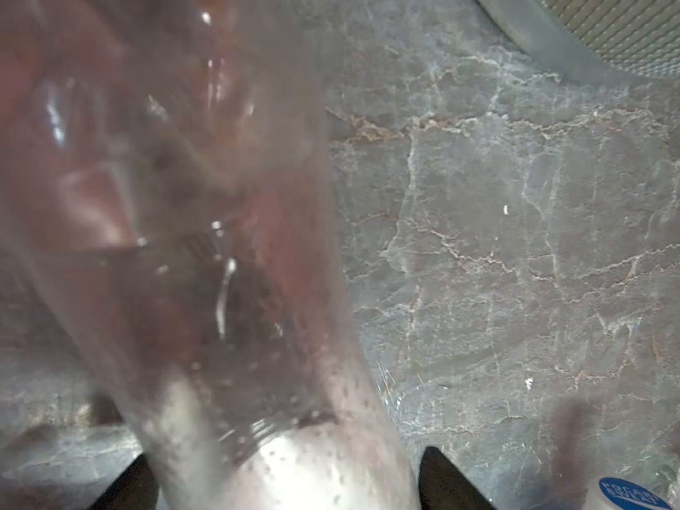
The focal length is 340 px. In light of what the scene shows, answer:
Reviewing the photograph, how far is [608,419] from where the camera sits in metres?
0.207

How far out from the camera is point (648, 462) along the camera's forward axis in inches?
9.21

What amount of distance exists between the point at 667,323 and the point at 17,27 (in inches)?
11.69

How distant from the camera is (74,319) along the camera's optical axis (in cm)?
8.5

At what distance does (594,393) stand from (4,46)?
0.267 meters

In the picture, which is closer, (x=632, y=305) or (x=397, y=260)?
(x=397, y=260)

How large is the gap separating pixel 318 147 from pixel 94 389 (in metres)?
0.098

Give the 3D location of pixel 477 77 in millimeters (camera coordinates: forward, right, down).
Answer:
(133, 47, -58)

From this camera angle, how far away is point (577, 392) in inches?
7.53

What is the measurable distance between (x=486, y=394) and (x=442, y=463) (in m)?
0.086

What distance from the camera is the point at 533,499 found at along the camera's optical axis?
0.193m

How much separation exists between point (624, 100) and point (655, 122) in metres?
0.023

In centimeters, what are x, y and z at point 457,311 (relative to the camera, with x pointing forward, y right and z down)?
(14.8, 4.6, 2.2)

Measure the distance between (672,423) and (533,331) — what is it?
0.145 meters

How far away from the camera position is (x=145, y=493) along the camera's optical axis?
76 mm

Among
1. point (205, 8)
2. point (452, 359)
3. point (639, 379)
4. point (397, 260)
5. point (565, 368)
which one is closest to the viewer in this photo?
point (205, 8)

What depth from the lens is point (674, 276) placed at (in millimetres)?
206

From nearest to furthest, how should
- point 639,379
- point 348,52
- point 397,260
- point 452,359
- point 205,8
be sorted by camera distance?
point 205,8 → point 348,52 → point 397,260 → point 452,359 → point 639,379

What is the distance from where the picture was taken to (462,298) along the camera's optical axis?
0.484 ft

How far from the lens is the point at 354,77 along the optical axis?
0.113m

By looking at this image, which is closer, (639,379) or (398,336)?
(398,336)

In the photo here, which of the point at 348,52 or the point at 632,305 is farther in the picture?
the point at 632,305

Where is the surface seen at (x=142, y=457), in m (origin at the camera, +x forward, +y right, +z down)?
(0.080, -0.051, 0.049)
